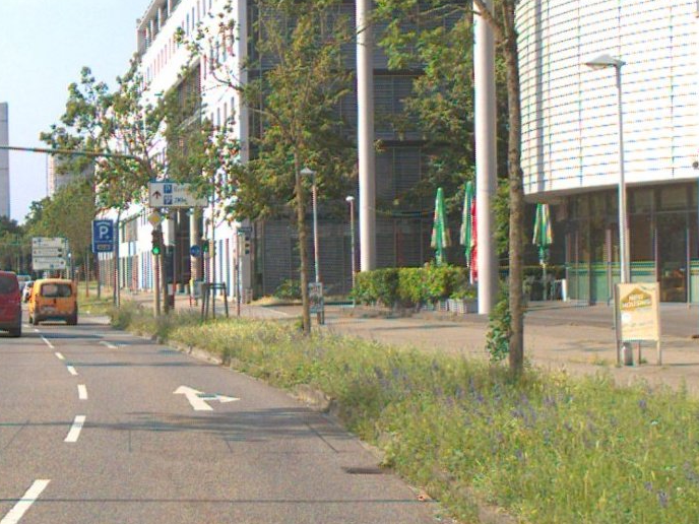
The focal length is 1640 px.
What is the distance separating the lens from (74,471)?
12.4 m

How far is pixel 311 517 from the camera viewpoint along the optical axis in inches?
405

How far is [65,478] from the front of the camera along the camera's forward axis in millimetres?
12075

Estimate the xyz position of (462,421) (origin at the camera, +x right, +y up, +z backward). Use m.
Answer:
(0.85, -1.16, -12.63)

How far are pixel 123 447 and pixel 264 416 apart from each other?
339 cm

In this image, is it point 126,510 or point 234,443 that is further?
point 234,443

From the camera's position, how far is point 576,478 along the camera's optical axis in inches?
365

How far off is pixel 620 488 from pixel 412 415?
19.7ft

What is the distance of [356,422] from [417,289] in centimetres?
3907

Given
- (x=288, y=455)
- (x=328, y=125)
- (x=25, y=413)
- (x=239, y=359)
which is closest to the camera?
(x=288, y=455)

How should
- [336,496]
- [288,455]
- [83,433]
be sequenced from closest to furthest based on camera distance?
[336,496] < [288,455] < [83,433]

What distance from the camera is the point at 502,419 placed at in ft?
39.7

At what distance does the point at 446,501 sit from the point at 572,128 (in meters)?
38.4

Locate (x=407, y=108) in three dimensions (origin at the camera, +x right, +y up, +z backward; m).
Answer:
(2.77, 7.12, -80.99)

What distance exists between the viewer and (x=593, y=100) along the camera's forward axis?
47470mm

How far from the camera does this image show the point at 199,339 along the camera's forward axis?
118ft

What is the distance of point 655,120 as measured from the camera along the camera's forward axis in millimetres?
45320

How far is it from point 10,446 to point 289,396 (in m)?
6.74

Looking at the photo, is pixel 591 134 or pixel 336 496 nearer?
pixel 336 496

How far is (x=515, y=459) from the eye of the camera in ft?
33.2

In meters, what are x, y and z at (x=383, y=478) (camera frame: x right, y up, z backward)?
(0.25, -1.57, -12.51)

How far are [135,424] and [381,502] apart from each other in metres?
5.82

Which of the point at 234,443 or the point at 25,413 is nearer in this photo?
the point at 234,443
